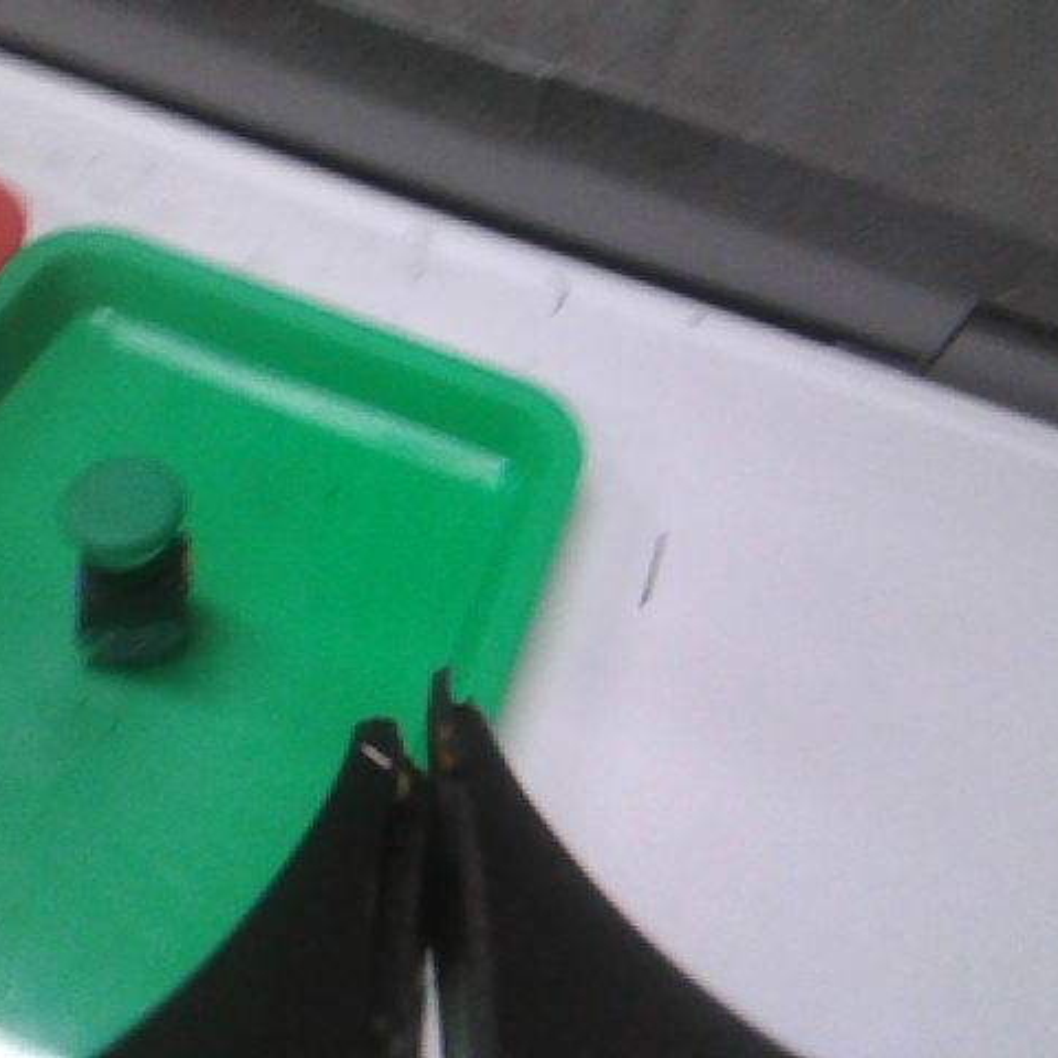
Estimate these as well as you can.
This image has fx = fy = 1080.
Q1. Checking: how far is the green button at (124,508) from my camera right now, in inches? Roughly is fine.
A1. 13 inches

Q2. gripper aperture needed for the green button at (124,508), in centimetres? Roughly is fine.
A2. 4 centimetres

